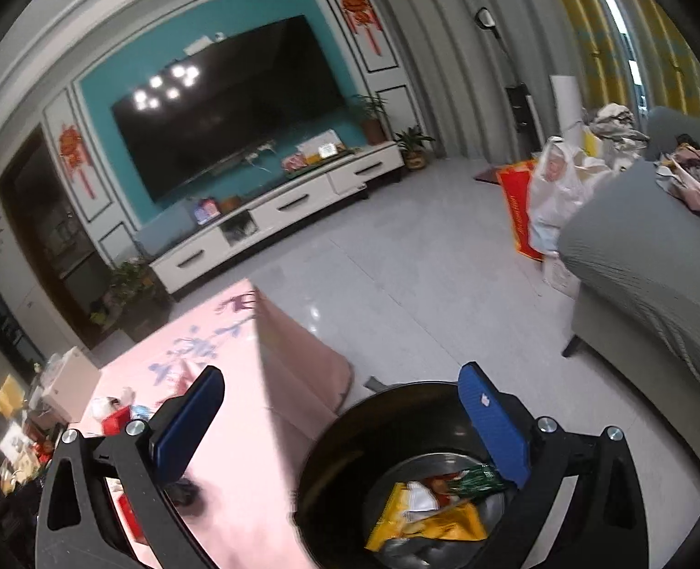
What is the distance between the white plastic bag near x=554, y=194 and the spot at pixel x=452, y=290, measured point to point (mm)? Leave out the unit. -> 502
Is the distance from the camera to the white plastic bag near x=554, y=194 greater than the distance to the bin near x=348, y=428? -> yep
Kindly provide the distance between the red bag near x=517, y=208 and the white TV cabinet near x=279, y=208. Measure in mm. Leave out the unit. -> 1499
If I'm looking through this camera, how far away is the white TV cabinet near x=279, y=208 (mm)? Leave out the unit. -> 1863
